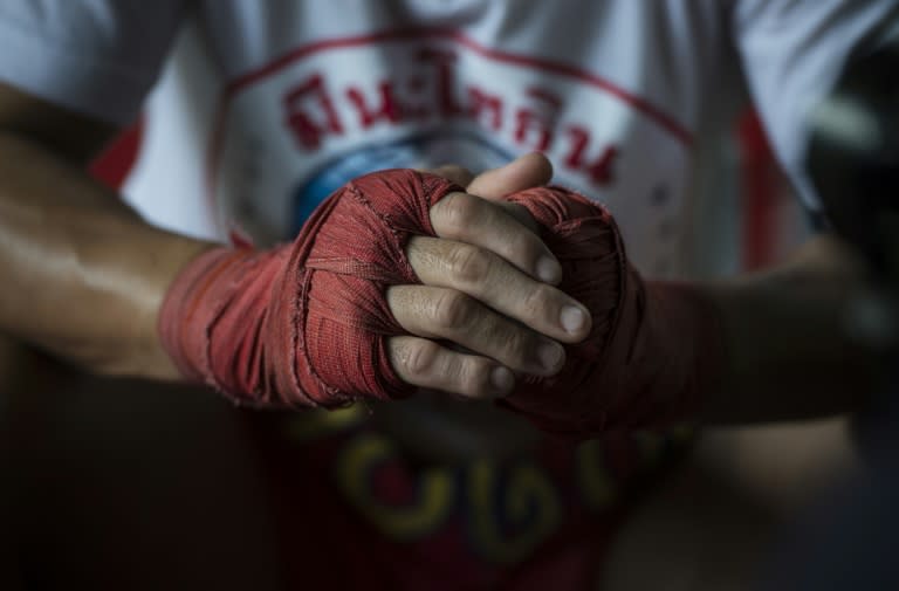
Side to side, the width of the red hand wrap seen at <304, 301> is about 0.092m.
By my estimate, the red hand wrap seen at <304, 301> is 0.727m from the camera.
A ruler laid along the red hand wrap seen at <304, 301> would read about 0.165m.
